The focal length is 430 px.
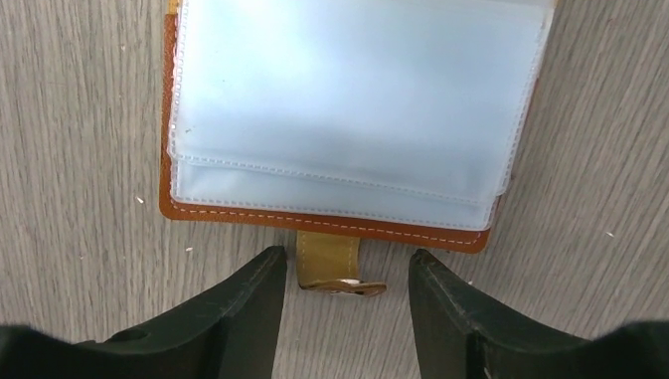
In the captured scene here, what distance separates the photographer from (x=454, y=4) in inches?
4.14

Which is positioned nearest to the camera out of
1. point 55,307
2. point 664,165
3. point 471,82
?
point 471,82

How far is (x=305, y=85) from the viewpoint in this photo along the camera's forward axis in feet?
0.380

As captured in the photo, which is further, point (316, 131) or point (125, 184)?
point (125, 184)

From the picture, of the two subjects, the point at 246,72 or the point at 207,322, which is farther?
the point at 246,72

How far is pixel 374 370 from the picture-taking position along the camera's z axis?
0.568 feet

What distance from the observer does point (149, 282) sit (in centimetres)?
16.0

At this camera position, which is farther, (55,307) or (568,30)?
(55,307)

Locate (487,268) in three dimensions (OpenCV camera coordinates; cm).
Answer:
(5.5, 2.8, 15.2)

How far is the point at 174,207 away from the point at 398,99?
0.071 m

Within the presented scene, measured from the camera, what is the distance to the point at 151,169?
142 mm

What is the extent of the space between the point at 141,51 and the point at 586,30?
128 mm

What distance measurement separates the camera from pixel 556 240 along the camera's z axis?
0.146 meters

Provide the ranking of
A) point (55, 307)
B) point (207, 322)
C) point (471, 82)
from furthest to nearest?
point (55, 307) → point (471, 82) → point (207, 322)

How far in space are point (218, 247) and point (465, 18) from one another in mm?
107

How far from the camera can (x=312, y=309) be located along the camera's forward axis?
6.38 inches

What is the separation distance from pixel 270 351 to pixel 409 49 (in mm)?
91

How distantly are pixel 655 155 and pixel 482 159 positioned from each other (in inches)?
2.42

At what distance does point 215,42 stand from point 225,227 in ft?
0.208

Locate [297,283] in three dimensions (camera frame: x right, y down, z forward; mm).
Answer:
(-13, 32, 149)

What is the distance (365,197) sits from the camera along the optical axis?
12.8 centimetres

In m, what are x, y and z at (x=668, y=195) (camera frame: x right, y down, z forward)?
(0.112, 0.002, 0.138)

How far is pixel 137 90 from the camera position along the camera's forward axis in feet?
0.434
